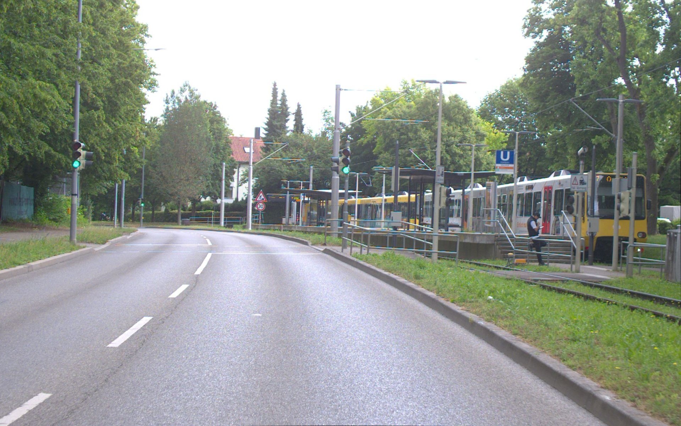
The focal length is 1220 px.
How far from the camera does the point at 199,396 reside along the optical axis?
9.35 m

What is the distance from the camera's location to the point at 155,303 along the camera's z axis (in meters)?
17.1

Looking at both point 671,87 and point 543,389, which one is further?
point 671,87

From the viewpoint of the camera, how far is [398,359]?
11.7 m

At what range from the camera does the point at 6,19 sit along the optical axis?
29.1 meters

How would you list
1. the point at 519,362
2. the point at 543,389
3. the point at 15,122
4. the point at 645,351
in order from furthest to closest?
the point at 15,122, the point at 519,362, the point at 645,351, the point at 543,389

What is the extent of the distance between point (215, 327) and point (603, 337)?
4666 mm

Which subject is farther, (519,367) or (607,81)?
(607,81)

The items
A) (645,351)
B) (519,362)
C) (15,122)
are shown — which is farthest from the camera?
(15,122)

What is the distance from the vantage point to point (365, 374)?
34.4 ft

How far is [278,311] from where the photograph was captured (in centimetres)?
1614

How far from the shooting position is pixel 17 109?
2987cm

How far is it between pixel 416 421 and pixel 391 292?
11156 millimetres

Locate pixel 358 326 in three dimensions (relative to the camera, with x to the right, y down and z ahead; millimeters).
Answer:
(234, 1385, 14383)

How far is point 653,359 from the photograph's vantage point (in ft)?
32.4

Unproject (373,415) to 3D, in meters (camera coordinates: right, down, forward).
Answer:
(0.25, 1.46, 8.60)

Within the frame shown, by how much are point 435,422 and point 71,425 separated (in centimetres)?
245

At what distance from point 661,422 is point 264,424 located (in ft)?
8.55

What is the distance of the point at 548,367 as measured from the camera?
10.3m

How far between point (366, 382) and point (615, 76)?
56.7 metres

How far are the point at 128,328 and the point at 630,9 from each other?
169 feet

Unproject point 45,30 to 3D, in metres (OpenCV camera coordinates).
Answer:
(-7.76, -4.69, 32.20)
